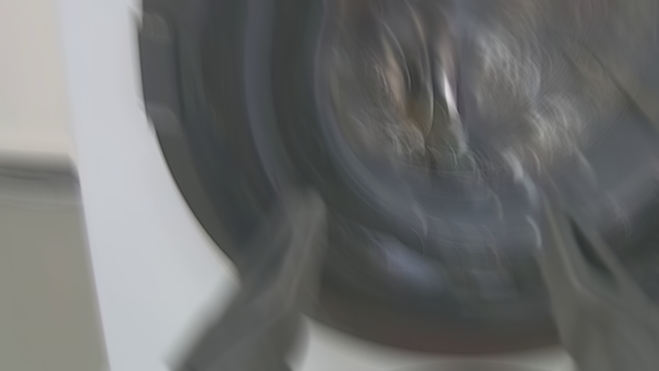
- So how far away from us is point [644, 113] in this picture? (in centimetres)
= 36.7
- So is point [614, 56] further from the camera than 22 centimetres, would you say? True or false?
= true
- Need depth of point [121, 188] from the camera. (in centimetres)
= 40.1
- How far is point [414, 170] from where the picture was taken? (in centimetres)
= 39.7
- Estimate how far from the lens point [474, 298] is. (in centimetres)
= 40.4
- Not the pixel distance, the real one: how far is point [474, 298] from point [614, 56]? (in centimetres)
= 21.1
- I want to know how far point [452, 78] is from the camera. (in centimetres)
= 37.2
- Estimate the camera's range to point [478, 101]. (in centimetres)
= 38.0
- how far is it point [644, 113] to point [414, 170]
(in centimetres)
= 18.2
